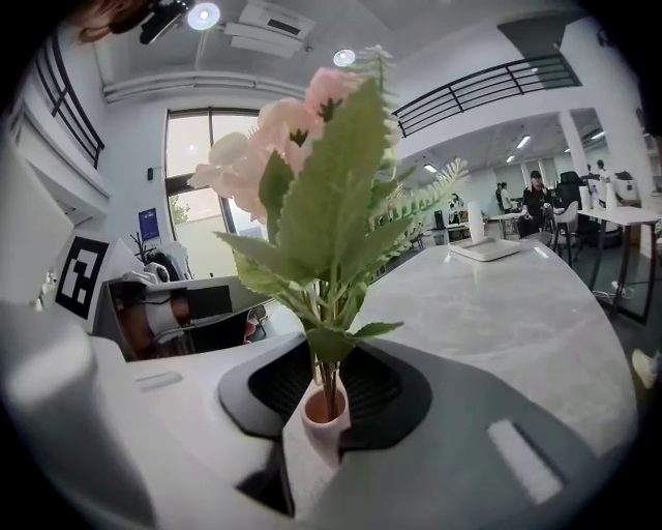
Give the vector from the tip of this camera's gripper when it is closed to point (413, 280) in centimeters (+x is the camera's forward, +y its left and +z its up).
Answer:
(45.9, -33.1, -2.3)

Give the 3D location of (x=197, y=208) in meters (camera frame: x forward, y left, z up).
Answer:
(2.203, 2.342, 0.917)

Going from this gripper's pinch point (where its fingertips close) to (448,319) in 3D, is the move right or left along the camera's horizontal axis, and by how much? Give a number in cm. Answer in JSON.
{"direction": "right", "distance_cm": 28.2}

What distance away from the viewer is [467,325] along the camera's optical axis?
0.258m

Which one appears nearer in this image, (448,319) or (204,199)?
(448,319)

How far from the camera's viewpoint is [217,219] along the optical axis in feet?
7.982

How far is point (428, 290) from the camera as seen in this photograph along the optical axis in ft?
1.497

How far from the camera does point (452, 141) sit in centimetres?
251.2

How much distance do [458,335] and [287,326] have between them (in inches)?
80.99

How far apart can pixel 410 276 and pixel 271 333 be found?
6.255 ft

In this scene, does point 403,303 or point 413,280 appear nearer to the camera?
point 403,303

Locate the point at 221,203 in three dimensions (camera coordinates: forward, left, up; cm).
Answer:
(245.3, 198.0, 104.9)

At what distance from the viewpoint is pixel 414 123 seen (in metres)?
2.873

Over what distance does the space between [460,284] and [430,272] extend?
0.159 meters

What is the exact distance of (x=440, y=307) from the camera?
35.3 cm

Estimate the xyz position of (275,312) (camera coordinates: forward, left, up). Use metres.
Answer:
(2.501, 0.916, -0.871)

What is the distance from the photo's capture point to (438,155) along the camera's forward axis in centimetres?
359.4

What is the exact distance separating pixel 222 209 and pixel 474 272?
3.334 m

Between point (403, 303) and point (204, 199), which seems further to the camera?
point (204, 199)

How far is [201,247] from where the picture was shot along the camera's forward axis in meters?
2.244

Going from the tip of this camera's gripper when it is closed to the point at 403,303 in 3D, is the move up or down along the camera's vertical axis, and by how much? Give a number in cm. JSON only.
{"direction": "down", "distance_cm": 7.7}

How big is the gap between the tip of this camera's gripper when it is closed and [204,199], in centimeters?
333.4

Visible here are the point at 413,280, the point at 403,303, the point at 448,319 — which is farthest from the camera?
the point at 413,280

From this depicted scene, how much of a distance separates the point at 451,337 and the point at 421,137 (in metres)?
4.429

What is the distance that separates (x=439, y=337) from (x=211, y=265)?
10.071 feet

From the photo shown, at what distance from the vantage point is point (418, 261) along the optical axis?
0.746 meters

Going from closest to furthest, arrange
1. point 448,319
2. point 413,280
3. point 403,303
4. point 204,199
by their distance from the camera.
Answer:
point 448,319
point 403,303
point 413,280
point 204,199
